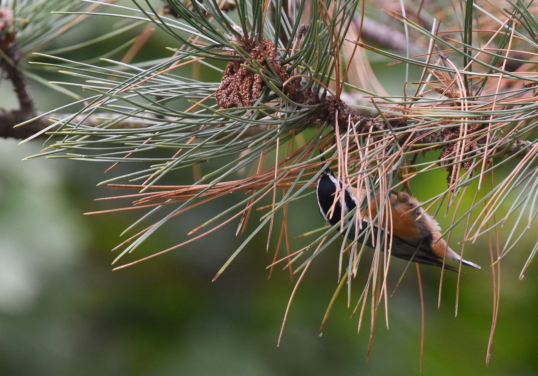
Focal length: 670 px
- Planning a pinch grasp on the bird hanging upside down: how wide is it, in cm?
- The bird hanging upside down is approximately 3.7 cm in width.
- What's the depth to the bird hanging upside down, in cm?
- The z-distance from the camera to the bird hanging upside down is 40.1 cm.
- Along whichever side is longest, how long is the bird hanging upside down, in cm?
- Physically, the bird hanging upside down is about 10.6 cm in length.
